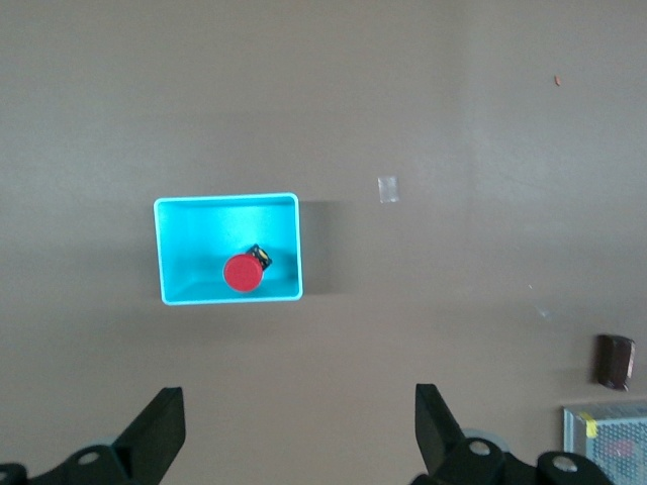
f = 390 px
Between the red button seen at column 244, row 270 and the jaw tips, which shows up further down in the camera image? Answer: the jaw tips
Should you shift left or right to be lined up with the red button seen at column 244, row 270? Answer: left
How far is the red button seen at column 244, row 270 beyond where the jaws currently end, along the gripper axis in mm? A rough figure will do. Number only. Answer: 225
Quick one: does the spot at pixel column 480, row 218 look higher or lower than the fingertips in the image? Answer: higher
